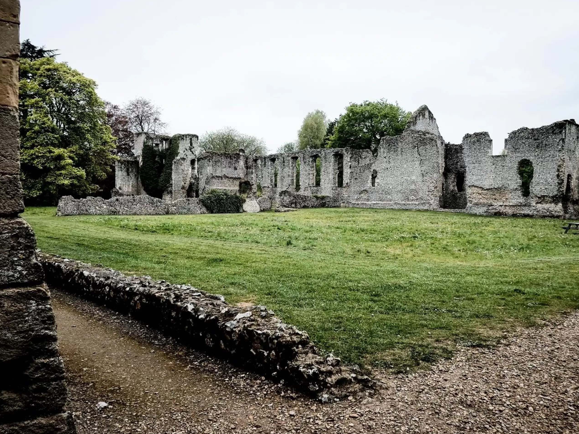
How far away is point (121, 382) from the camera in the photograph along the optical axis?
478 centimetres

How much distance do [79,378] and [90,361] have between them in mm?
492

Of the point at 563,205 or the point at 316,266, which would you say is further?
the point at 563,205

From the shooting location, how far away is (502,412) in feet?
13.3

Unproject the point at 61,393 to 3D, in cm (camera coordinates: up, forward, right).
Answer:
(-131, 305, -169)

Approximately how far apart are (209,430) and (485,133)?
1325 inches

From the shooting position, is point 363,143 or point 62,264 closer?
point 62,264

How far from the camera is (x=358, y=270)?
10.4 m

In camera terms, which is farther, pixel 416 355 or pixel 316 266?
pixel 316 266

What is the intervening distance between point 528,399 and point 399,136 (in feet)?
113

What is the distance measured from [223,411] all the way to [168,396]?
698 mm

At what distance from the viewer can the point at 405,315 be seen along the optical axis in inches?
270

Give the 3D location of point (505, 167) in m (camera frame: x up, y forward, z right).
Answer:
(3.77, 31.30, 16.46)

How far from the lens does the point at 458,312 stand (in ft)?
23.3

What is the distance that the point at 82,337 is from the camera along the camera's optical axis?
20.4 ft

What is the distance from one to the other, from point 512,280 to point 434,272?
68.7 inches

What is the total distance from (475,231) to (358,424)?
56.1ft

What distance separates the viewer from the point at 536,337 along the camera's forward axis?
6.05m

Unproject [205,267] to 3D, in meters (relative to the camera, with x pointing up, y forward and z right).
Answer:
(-1.27, 10.39, -2.13)

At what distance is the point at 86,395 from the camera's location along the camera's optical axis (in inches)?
175

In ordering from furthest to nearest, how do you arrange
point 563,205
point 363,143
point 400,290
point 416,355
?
point 363,143, point 563,205, point 400,290, point 416,355

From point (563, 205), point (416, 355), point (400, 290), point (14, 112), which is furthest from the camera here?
point (563, 205)

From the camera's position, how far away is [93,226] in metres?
20.2
